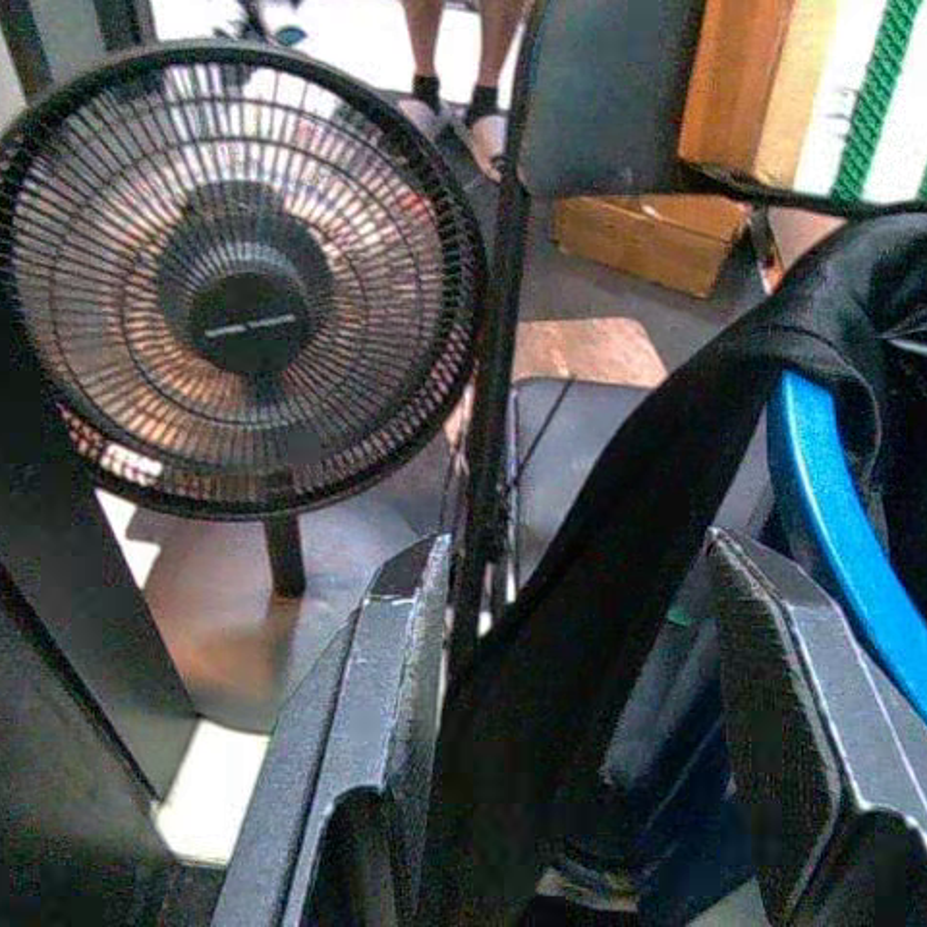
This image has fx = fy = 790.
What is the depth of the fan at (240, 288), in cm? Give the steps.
True span ≈ 31.4 cm
Edges: (29, 111), (423, 443)
Span in pixels = √((423 - 29)² + (443 - 111)²) = 515 px
Depth = focal length · true span / span in pixels = 790 · 31.4 / 515 = 48.2 cm
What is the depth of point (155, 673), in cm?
64.1
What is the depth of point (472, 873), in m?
0.43
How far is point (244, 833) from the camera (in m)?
0.07
